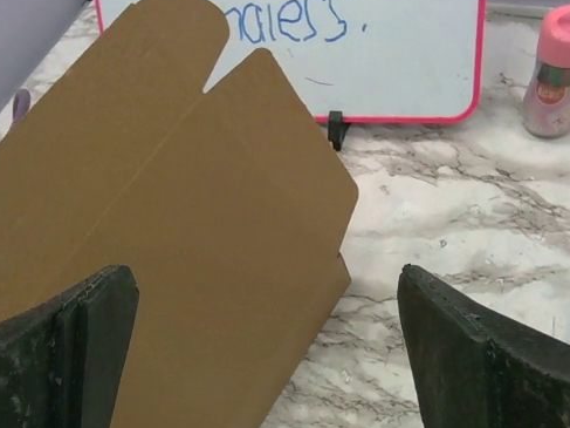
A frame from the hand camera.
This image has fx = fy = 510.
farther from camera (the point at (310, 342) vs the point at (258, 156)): point at (310, 342)
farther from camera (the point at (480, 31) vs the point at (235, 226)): point at (480, 31)
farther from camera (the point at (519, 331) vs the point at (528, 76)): point at (528, 76)
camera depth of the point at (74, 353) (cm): 10.5
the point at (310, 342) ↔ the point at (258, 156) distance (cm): 20.5
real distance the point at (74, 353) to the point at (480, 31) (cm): 44.9
